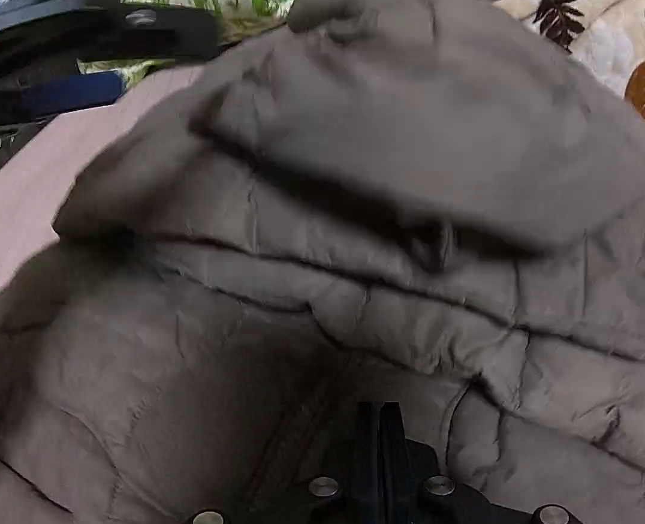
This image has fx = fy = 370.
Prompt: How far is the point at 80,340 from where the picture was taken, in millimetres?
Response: Approx. 154 millimetres.

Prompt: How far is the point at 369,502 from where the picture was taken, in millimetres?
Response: Approx. 63 millimetres.

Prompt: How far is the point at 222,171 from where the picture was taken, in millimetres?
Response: Approx. 162 millimetres.

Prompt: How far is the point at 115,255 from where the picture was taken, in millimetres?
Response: Approx. 194 millimetres.

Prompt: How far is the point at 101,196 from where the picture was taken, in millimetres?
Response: Approx. 197 millimetres.

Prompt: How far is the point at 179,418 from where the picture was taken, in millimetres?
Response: Approx. 128 millimetres.

